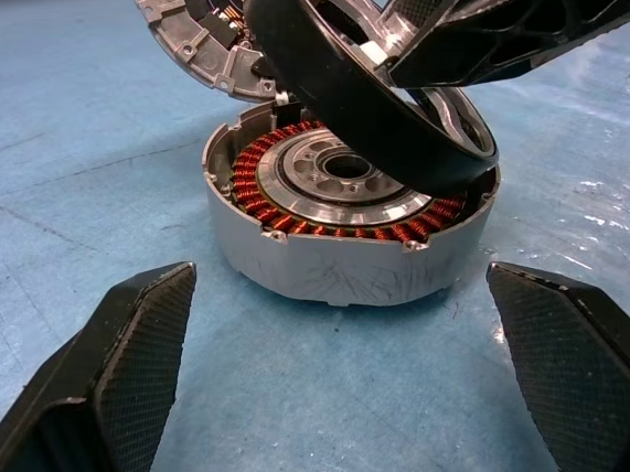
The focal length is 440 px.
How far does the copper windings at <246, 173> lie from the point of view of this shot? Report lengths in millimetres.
Somewhere near 144 millimetres.
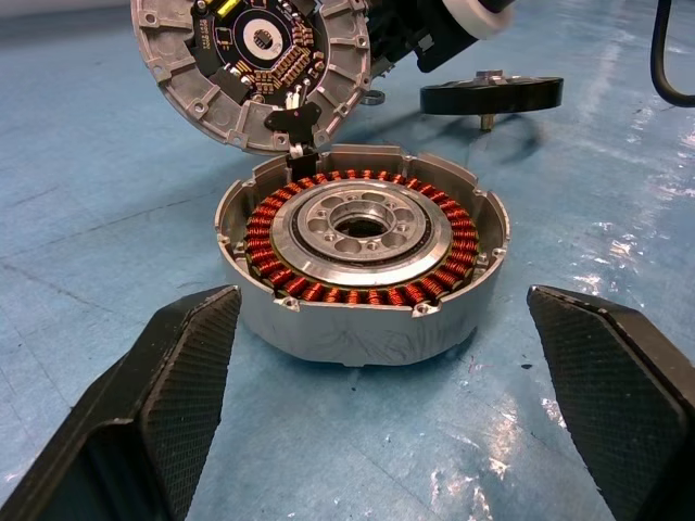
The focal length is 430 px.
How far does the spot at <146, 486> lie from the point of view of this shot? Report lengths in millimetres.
Somewhere near 62 millimetres.
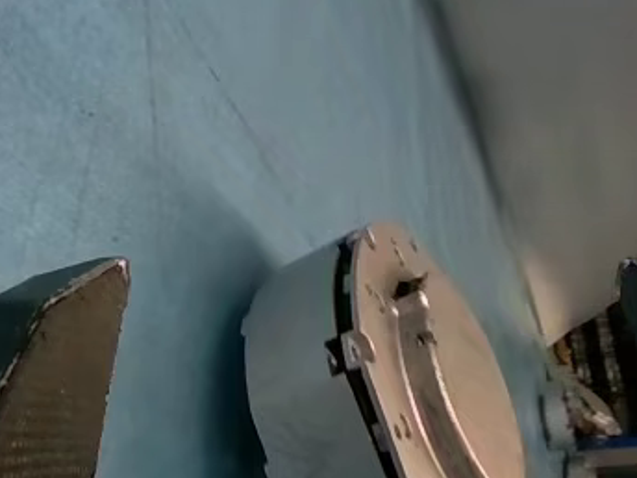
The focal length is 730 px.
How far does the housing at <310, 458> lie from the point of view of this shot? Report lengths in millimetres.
Somewhere near 150 millimetres.
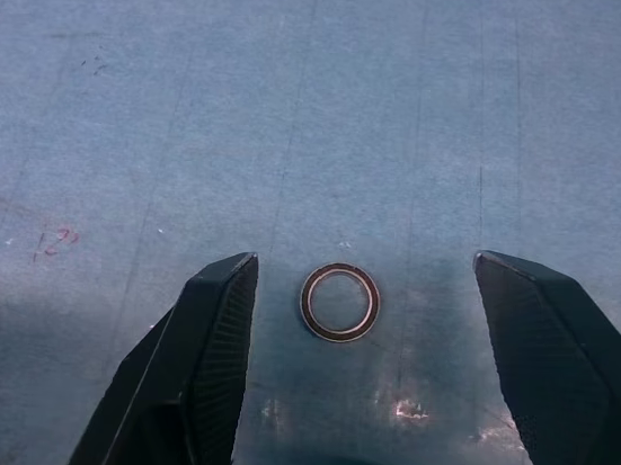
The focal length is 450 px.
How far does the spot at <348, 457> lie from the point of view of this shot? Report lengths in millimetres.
Somewhere near 110 millimetres.
